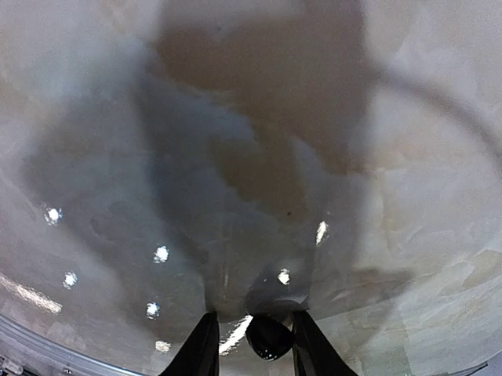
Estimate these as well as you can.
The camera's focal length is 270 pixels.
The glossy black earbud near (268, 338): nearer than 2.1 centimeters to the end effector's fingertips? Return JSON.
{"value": true}
